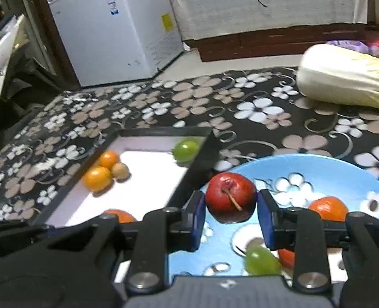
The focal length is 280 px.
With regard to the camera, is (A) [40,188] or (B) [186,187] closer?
(B) [186,187]

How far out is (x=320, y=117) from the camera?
0.38 metres

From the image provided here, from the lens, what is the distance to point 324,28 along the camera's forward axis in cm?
146.9

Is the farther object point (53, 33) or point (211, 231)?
point (53, 33)

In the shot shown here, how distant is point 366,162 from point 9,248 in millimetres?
359

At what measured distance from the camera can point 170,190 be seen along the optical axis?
0.36 metres

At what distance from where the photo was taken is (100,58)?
209.1cm

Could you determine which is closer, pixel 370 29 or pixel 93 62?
pixel 370 29

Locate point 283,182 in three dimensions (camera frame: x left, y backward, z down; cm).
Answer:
(-9.8, -29.0, 3.1)

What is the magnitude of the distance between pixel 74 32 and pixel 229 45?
4.065 ft

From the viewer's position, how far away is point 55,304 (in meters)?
0.05

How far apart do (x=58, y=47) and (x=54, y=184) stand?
211.8 centimetres

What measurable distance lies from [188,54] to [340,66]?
2.09 metres

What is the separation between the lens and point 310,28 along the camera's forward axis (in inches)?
59.39

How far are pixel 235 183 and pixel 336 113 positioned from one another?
312mm

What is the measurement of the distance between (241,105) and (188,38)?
2073mm

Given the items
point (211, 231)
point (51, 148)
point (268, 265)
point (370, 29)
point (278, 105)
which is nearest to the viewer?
point (268, 265)

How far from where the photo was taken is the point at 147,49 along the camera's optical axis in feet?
6.37

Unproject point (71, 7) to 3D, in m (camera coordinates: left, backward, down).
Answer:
(0.944, -1.870, -1.085)

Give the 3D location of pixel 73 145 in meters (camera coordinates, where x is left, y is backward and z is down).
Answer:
(0.238, -0.553, -0.013)

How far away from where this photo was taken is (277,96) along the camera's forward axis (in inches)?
18.10

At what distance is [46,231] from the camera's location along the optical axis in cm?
19.8

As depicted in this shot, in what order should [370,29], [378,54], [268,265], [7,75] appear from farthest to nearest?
1. [370,29]
2. [378,54]
3. [7,75]
4. [268,265]
